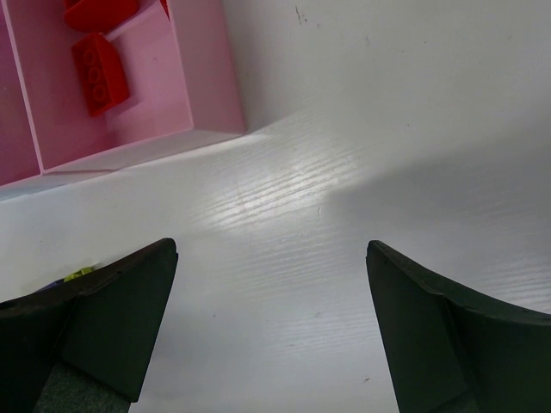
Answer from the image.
Question: How far away from the viewer does pixel [233, 385] sit? No need to be exact.
Answer: 31 centimeters.

Question: Checking: how far is the pink bin at [207, 77] from my camera right now? No need to be exact.
Answer: 22 centimeters.

